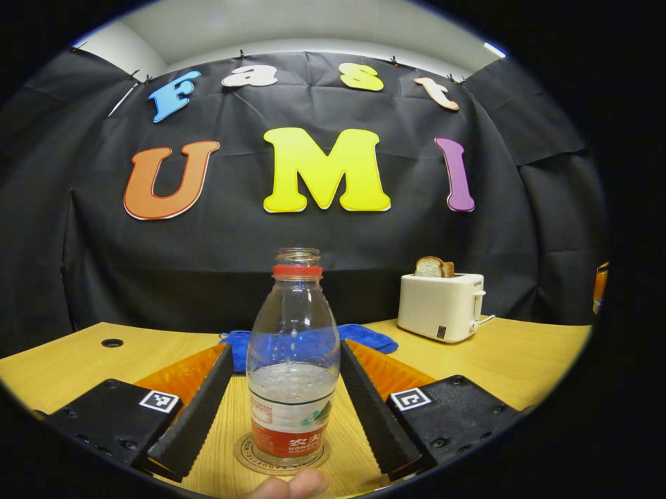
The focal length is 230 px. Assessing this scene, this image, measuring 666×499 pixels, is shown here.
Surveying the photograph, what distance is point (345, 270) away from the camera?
527 millimetres

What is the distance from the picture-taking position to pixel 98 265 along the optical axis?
355 mm

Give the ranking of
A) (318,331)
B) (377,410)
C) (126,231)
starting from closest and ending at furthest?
1. (377,410)
2. (318,331)
3. (126,231)

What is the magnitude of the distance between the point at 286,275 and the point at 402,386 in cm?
9.5

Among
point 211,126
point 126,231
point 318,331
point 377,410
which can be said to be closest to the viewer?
point 377,410

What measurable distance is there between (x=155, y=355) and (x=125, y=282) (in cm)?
28.0

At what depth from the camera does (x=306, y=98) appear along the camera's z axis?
572 millimetres

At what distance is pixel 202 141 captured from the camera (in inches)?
19.40

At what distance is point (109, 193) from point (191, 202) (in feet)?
1.00

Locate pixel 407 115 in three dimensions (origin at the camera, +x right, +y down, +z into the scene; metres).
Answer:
(0.322, -0.584, 0.685)

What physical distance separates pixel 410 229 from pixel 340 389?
0.50m

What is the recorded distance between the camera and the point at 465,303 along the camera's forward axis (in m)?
0.39

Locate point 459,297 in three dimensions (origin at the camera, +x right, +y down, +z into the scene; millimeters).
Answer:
(264, 106, 393)

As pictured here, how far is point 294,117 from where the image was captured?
549 mm

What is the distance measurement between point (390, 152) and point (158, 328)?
0.90 metres

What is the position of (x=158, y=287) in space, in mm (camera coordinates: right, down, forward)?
(-420, 106, 411)

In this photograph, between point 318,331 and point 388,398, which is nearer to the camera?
point 388,398

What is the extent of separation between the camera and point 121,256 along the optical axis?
0.38 metres

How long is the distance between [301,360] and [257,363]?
0.03 m

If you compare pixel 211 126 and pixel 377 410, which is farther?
pixel 211 126

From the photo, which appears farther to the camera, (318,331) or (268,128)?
(268,128)

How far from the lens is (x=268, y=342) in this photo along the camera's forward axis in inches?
4.34

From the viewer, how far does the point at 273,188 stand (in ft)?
1.68
